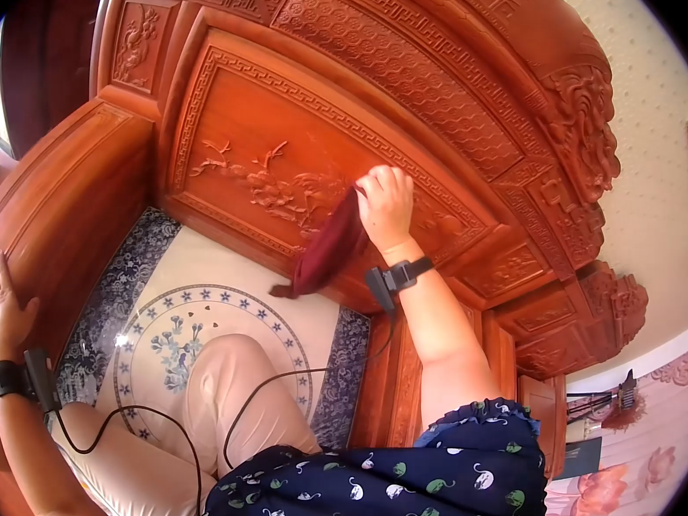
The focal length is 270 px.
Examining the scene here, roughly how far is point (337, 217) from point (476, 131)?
0.246 m

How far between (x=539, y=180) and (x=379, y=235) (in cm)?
28.0

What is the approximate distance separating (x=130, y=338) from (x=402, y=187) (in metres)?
0.555

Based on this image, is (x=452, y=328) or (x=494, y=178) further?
(x=494, y=178)

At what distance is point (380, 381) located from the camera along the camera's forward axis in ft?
1.945

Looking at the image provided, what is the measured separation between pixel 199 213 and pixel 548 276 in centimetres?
78.9

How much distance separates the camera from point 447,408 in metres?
0.257

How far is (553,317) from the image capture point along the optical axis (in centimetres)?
63.7

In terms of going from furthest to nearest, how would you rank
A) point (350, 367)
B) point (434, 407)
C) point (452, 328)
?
1. point (350, 367)
2. point (452, 328)
3. point (434, 407)

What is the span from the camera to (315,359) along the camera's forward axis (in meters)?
0.606

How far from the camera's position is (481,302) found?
24.18 inches

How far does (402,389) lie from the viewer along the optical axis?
524 millimetres

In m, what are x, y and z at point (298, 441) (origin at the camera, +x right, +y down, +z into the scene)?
(-0.077, 0.321, 0.387)

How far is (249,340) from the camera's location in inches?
17.48

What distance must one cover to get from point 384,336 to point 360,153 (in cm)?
47.4

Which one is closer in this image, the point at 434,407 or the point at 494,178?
the point at 434,407

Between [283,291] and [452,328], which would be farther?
[283,291]

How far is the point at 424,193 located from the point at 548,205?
22.9cm

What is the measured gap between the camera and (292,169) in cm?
39.7

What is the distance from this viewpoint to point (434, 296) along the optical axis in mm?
338

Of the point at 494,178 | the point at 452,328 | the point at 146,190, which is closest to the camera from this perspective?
the point at 452,328

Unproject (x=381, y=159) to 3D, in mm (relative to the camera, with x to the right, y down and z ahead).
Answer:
(54, -142, 367)

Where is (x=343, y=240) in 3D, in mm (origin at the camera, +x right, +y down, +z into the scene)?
(-1, -29, 451)
